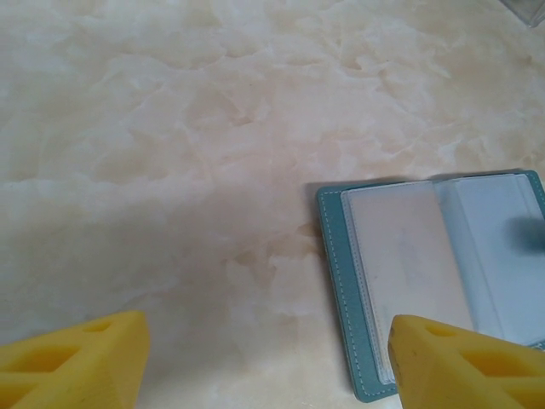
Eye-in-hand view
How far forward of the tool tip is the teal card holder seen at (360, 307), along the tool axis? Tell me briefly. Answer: 56 mm forward.
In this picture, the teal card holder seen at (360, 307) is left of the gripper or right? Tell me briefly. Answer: Confirmed: right.
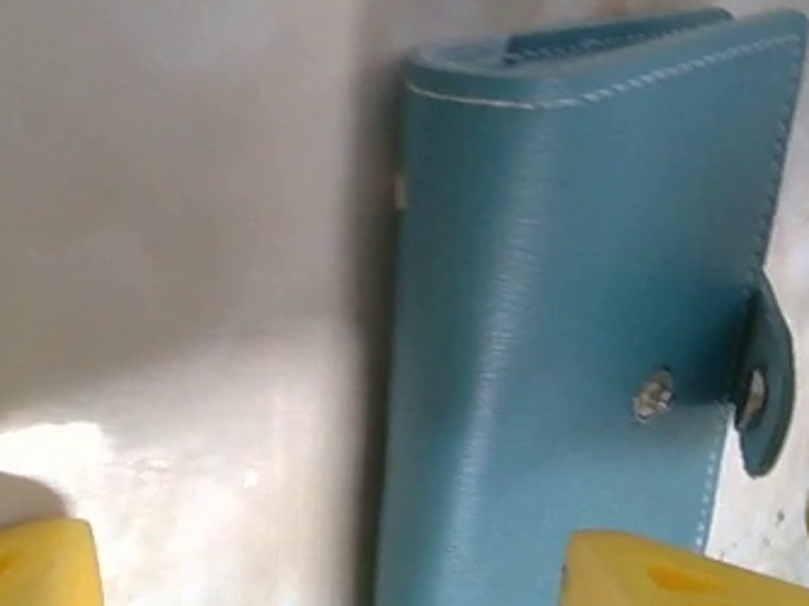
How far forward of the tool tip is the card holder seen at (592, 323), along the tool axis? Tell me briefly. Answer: 32 mm forward.
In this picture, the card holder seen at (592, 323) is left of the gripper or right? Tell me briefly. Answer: Confirmed: right.
